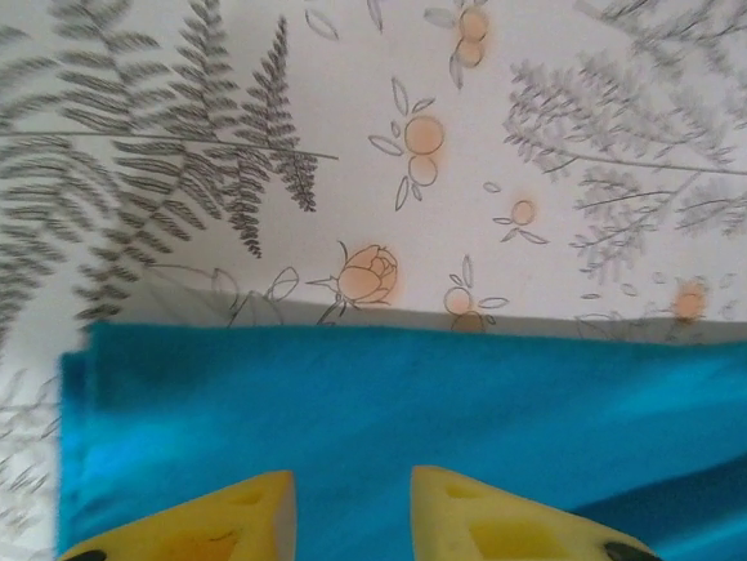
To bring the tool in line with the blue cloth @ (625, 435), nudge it right.
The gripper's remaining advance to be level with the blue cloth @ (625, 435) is 75 mm.
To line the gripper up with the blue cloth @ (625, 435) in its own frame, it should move 101 mm right and 49 mm down.
